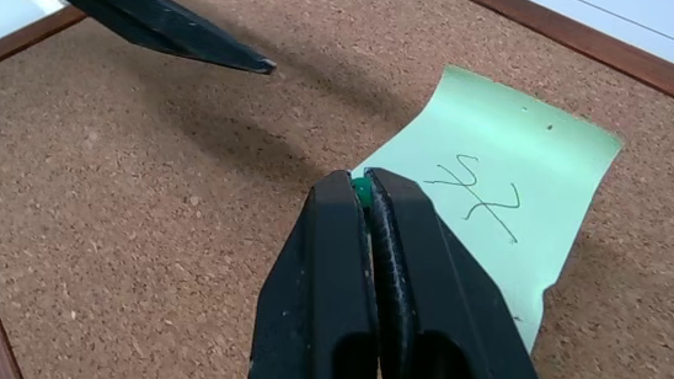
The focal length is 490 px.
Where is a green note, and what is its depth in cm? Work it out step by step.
Location: (508, 166)
Edges: (374, 154), (572, 242)
Span in the image = sqrt((572 - 374)^2 + (242 - 154)^2) = 217 px
Real span ≈ 5.7 cm
Distance = focal length * real span / span in the image = 490 * 5.7 / 217 = 12.9 cm
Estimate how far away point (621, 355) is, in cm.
14.3
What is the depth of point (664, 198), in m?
0.174
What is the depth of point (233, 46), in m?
0.148
